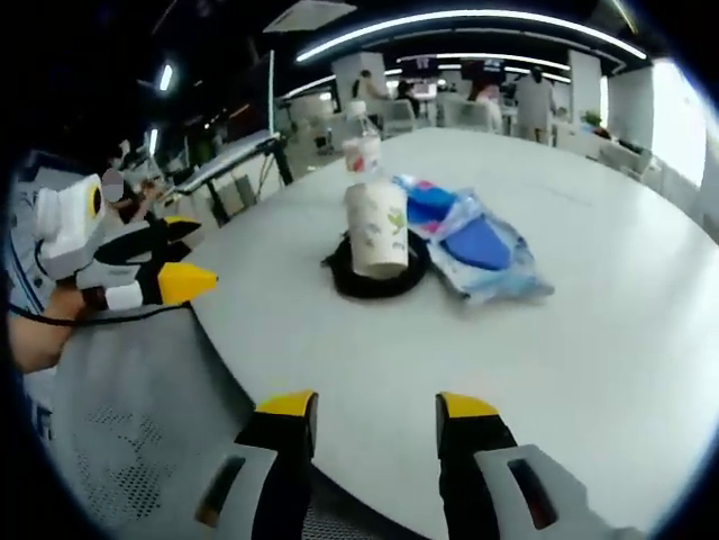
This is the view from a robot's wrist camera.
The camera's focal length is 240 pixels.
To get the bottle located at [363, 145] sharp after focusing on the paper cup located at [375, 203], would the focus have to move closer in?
No
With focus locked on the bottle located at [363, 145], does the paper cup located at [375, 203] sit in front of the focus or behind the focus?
In front of the focus
